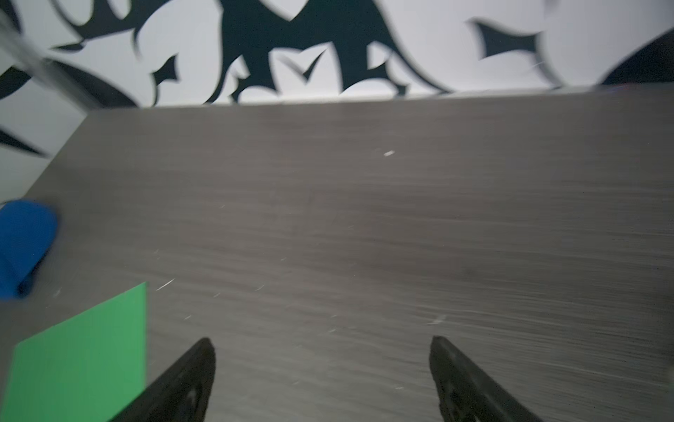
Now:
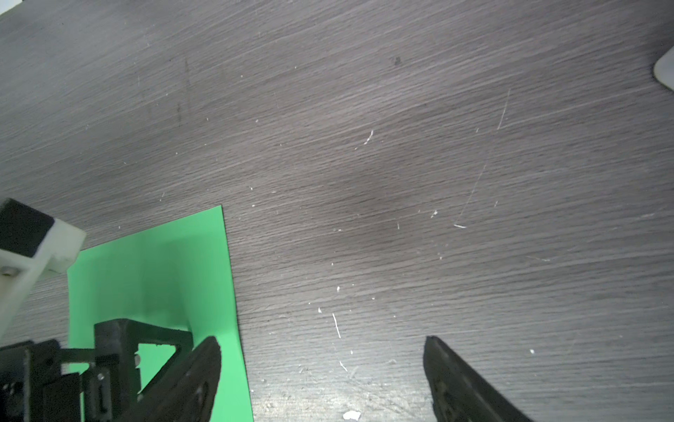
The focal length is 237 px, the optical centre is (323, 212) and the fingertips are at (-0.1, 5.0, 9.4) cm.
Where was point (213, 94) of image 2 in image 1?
[325, 229]
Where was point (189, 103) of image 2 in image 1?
[304, 227]
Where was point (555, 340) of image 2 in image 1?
out of view
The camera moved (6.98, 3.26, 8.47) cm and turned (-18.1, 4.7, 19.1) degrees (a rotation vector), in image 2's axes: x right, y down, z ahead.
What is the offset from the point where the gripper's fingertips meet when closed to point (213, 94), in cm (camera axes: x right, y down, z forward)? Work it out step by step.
Same point in image 1: (325, 229)
Lens distortion: small
Without the rotation = (325, 229) rotated by (18.1, -4.7, -19.1) degrees = (298, 156)
Disparity in x = 298 - 213 = 85 px
Pixels from centre = 298 - 323 = -25 px
Depth = (focal length * move right - pixels from centre * move ahead) / disparity = (237 * 6.98 - (-25) * 8.47) / 85 = (1654.26 - (-211.75)) / 85 = 1866.01 / 85 = 22.0 cm
Right of the camera ~ -10.1 cm
Down from the camera ~ -10.3 cm
From the fingertips = (right, down, depth) - fingertips = (-10.1, -10.3, 22.0) - (-0.1, 5.0, 9.4) = (-10.0, -15.3, 12.6) cm
Between the fingers? no
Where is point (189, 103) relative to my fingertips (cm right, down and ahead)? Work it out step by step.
Same point in image 1: (304, 227)
Lens distortion: small
Without the rotation = (304, 227) rotated by (18.1, -4.7, -19.1) degrees = (277, 161)
Disparity in x = 277 - 189 = 88 px
Pixels from centre = 277 - 323 = -46 px
Depth = (focal length * move right - pixels from centre * move ahead) / disparity = (237 * 6.98 - (-46) * 8.47) / 88 = (1654.26 - (-389.62)) / 88 = 2043.88 / 88 = 23.2 cm
Right of the camera ~ -13.1 cm
Down from the camera ~ -10.0 cm
From the fingertips = (right, down, depth) - fingertips = (-13.1, -10.0, 23.2) - (-0.1, 5.0, 9.4) = (-13.0, -15.0, 13.8) cm
Between the fingers? no
